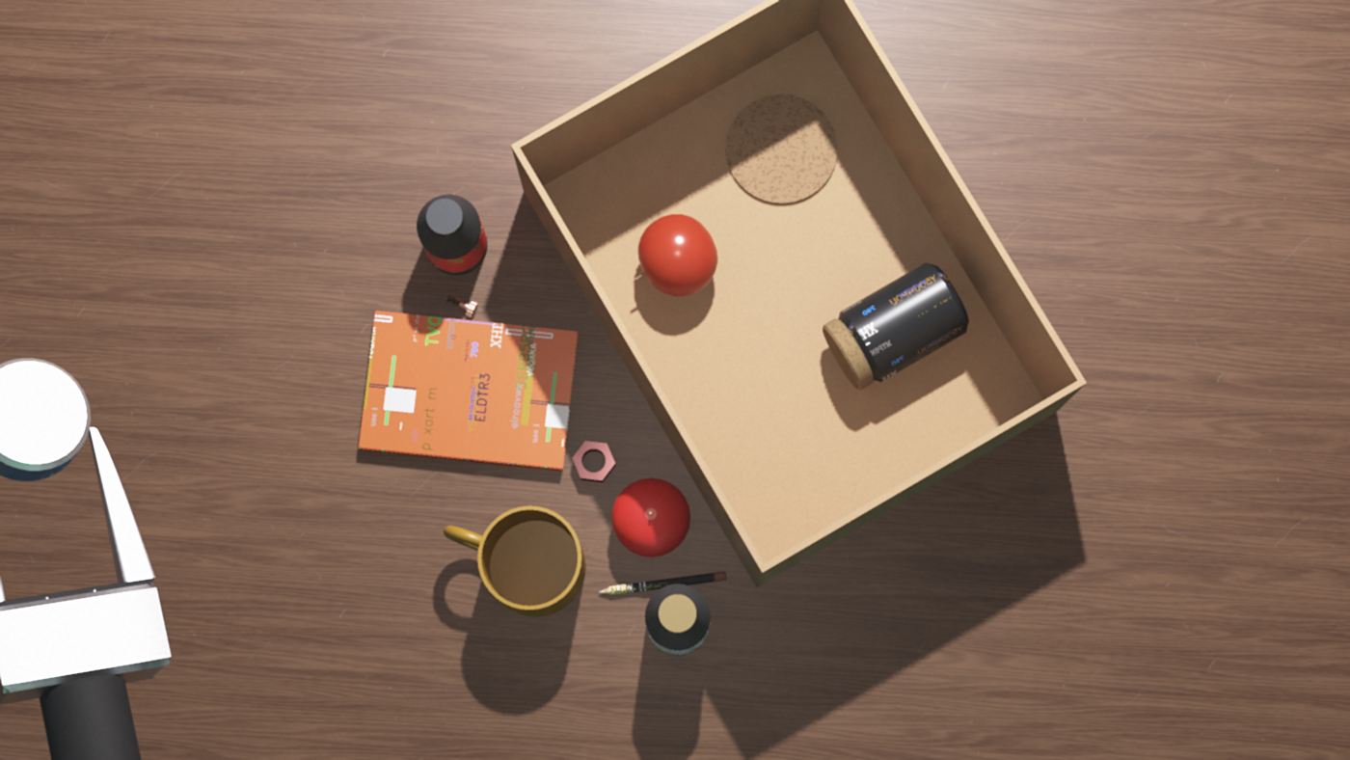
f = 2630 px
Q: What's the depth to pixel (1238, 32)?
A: 231 centimetres from the camera.
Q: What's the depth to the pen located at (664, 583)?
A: 223 centimetres from the camera.
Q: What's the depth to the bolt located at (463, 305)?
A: 227 centimetres from the camera.
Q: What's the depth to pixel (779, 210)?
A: 229 centimetres from the camera.
